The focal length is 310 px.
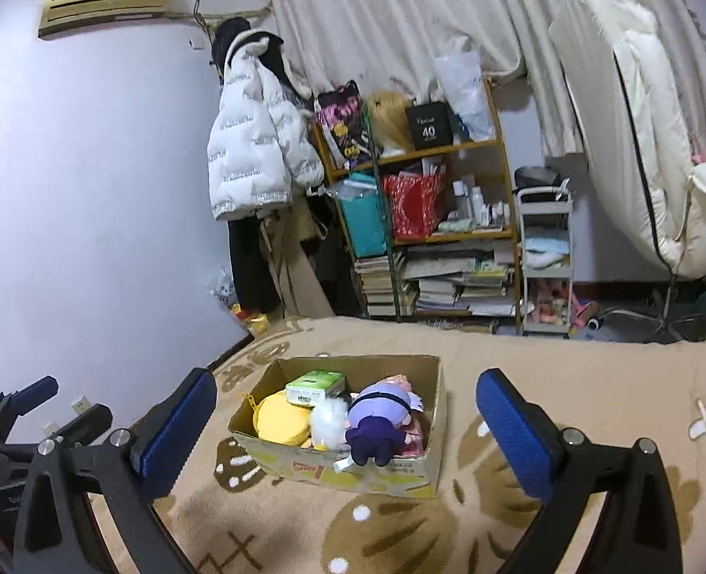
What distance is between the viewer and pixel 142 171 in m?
1.081

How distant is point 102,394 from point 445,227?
1.589 m

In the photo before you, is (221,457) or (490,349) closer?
(221,457)

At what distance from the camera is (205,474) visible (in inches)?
14.99

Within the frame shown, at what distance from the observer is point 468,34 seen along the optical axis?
791mm

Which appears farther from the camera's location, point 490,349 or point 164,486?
point 490,349

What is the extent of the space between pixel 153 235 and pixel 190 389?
1.370 m

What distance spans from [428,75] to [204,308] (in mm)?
1407

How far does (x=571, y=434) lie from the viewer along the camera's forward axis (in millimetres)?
63

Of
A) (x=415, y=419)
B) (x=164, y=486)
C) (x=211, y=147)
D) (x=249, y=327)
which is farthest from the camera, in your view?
(x=249, y=327)

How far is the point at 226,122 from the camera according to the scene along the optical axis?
0.957 meters

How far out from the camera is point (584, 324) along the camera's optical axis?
980mm

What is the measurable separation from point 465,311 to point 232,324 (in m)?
1.109

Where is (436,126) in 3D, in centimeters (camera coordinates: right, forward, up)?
(29.5, 95.0, 55.9)

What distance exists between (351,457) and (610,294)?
56.21 inches

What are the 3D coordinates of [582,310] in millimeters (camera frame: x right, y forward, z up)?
(967, 1041, -104)

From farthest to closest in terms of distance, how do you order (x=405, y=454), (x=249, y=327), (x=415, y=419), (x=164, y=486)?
(x=249, y=327), (x=415, y=419), (x=405, y=454), (x=164, y=486)

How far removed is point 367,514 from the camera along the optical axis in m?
0.293

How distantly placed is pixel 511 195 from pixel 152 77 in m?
1.686

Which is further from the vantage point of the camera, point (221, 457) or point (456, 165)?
point (456, 165)

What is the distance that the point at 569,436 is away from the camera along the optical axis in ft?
0.206

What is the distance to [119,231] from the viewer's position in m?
1.022

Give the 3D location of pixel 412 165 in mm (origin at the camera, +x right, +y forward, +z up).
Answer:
(220, 1071, 449)
